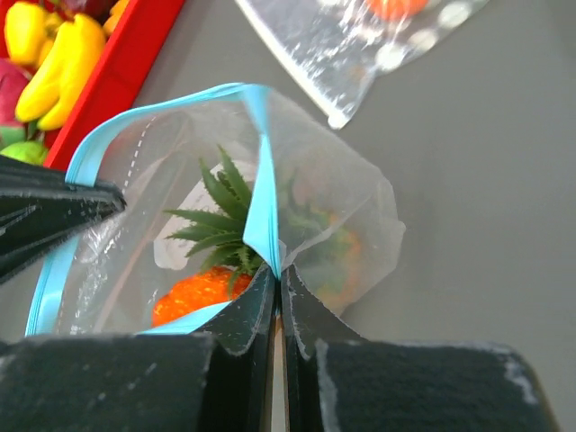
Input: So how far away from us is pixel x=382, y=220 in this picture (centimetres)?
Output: Approximately 34.1 cm
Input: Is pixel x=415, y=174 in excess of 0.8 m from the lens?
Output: No
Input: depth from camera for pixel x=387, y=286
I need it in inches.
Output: Approximately 13.1 in
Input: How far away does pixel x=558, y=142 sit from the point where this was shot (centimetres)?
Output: Approximately 31.6 cm
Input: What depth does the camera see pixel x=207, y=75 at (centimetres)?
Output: Approximately 47.0 cm
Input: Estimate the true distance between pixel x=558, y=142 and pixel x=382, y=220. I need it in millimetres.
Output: Approximately 171 mm
